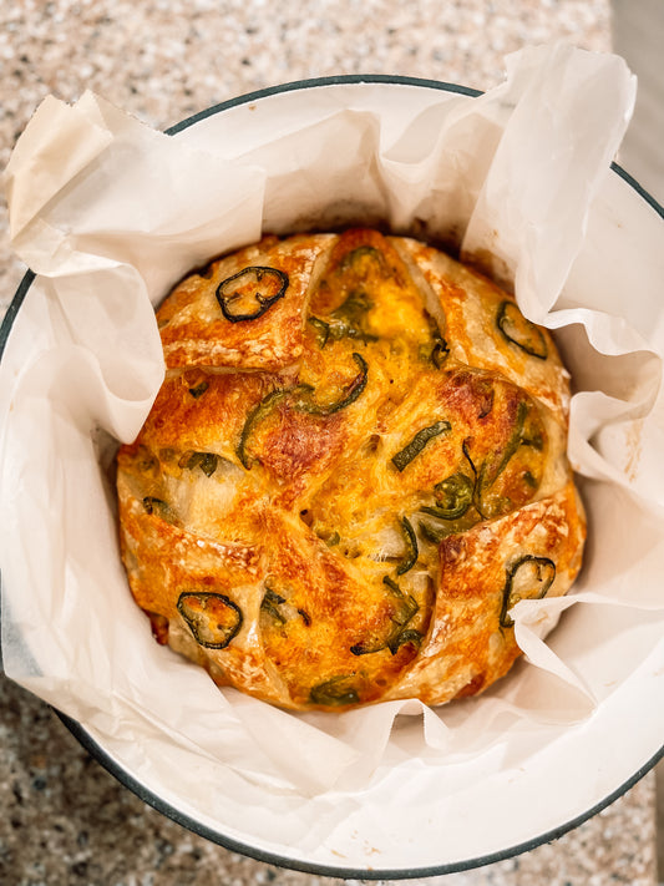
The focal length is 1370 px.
How far from the camera would you say point (56, 425) is? (in centimetres) No need to be exact.
~56 centimetres
At what distance from the camera does the round bread loaf appear? (in centimetres) No need to be exact.
~56 centimetres
Camera-to-jalapeño slice at (251, 293) range? (in centimetres) No need to be exact.
~57 centimetres
Find the depth of point (327, 457). (in centimetres) No need to be exact.
~55 centimetres
I need to know if point (536, 269) is closer than 80 centimetres to the camera. True or false?
true
How far from the camera would you say point (23, 227) is? (in centimetres) No need to be exact.
~52 centimetres
